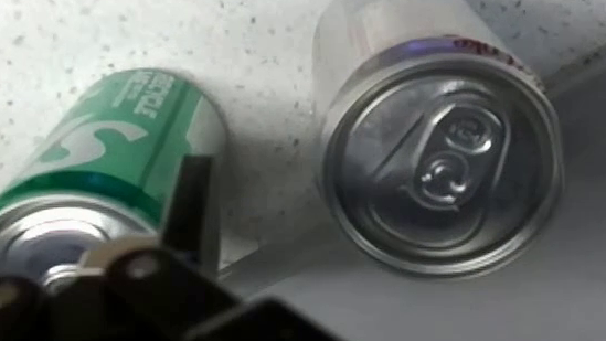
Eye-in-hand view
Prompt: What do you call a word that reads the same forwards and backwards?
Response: A palindrome

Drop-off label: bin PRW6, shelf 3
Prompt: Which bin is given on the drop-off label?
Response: The label gives bin PRW6.

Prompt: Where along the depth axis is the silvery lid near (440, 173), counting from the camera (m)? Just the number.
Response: 0.177

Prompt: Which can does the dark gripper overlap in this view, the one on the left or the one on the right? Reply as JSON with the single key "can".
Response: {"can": "left"}

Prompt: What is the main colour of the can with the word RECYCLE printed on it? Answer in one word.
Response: Green

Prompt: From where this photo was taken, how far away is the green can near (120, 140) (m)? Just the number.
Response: 0.209

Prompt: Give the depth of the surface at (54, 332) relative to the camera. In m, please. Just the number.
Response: 0.109

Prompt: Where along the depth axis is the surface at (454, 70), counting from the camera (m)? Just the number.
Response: 0.170

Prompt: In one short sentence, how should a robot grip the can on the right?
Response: Grip it gently around its sides so the thin metal doesn't dent, and keep clear of the pull tab.

